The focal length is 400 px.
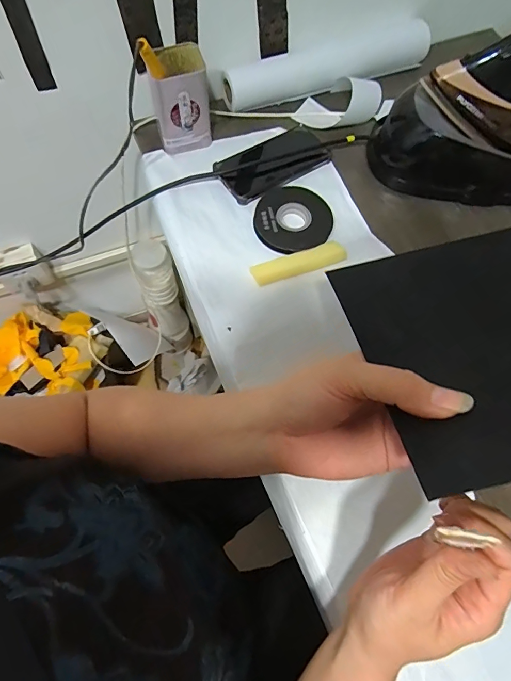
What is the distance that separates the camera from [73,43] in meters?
0.528

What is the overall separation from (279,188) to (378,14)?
34.7 centimetres

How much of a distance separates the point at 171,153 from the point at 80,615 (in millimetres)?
576

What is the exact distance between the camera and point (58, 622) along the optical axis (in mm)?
198

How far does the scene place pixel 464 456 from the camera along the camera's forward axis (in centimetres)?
18.5

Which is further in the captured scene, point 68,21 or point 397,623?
point 68,21

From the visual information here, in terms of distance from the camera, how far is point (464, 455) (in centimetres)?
18.6

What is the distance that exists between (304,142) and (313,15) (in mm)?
194

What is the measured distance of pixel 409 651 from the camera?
242mm

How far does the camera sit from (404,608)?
236mm

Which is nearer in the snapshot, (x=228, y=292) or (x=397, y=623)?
(x=397, y=623)

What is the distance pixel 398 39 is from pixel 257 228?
440 mm

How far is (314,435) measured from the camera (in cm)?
24.0

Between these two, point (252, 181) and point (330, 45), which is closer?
point (252, 181)

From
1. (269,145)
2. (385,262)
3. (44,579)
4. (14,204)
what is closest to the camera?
(44,579)

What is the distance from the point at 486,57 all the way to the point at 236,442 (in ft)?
1.755

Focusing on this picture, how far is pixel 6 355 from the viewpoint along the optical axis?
0.888 m

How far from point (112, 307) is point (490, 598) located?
3.381 ft

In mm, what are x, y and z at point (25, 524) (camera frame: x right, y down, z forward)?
(-126, 101, 221)

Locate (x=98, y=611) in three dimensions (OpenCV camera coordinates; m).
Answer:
(-0.086, 0.148, 0.221)

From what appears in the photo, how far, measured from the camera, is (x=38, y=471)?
25.0 cm

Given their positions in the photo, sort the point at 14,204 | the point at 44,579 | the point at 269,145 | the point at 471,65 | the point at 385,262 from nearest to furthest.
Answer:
the point at 44,579 < the point at 385,262 < the point at 471,65 < the point at 269,145 < the point at 14,204

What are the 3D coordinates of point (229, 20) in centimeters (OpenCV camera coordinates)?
(-3.6, -44.4, 56.0)
